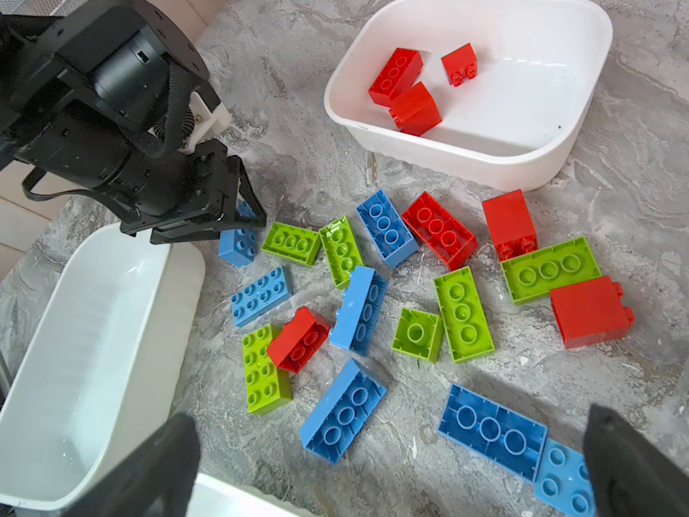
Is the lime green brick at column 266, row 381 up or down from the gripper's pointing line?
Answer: Down.
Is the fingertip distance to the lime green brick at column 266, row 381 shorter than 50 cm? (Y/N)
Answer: Y.
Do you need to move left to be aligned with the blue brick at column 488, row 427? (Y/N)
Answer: N.
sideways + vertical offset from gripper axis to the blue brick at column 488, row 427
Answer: 2.8 in right, then 5.9 in down.
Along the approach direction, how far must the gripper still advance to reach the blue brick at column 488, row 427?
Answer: Approximately 4.3 in.
